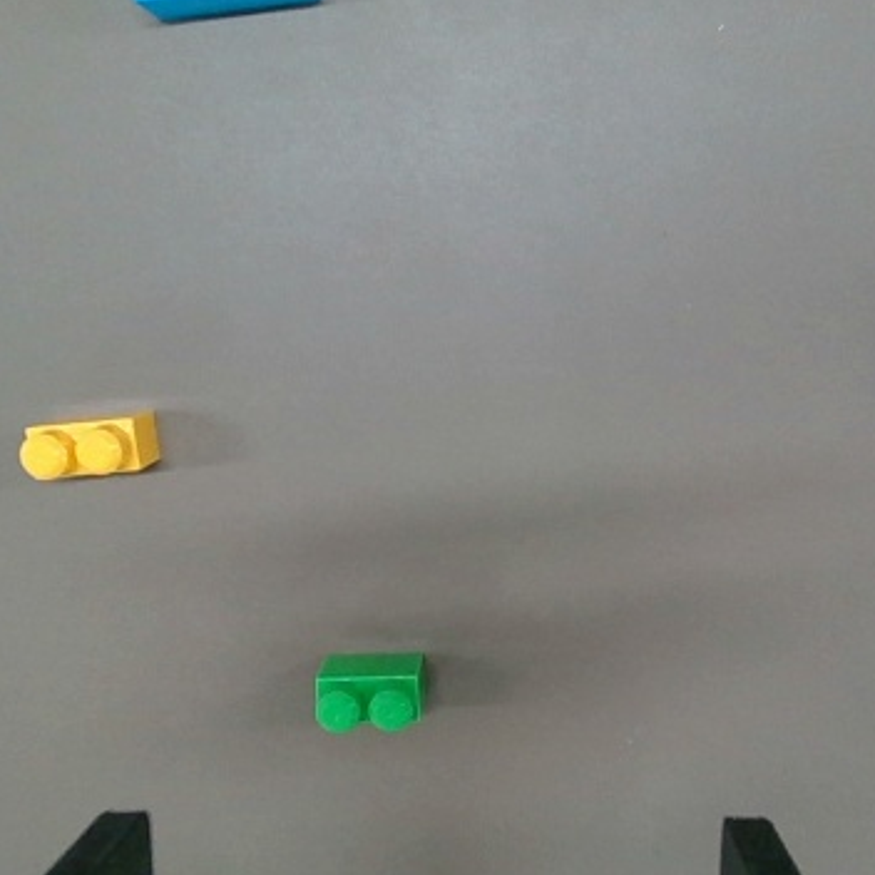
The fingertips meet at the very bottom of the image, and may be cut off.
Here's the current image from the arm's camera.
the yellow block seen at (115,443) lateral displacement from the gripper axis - Left: 21 cm
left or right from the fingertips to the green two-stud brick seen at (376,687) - Left
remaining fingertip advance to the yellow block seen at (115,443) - 38 cm
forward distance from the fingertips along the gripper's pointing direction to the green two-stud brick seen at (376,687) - 40 cm
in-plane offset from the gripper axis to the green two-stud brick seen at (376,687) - Left: 7 cm and down: 10 cm
